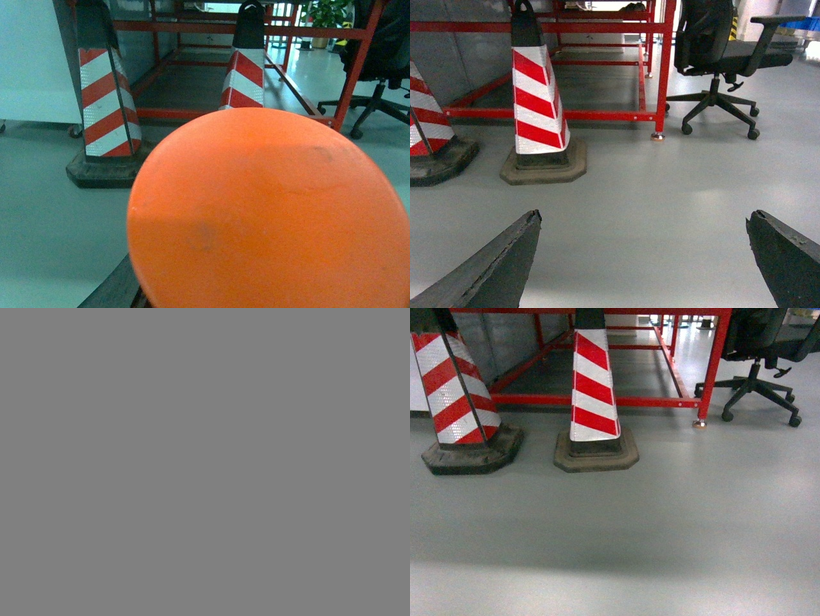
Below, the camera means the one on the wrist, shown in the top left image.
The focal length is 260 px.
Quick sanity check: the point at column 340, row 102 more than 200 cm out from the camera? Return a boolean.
false
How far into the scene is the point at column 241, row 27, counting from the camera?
around 89.8 cm
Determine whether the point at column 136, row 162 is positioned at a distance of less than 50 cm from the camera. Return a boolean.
false
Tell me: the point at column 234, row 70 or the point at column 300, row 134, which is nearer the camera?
the point at column 300, row 134
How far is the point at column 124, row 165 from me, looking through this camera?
around 104.9 cm
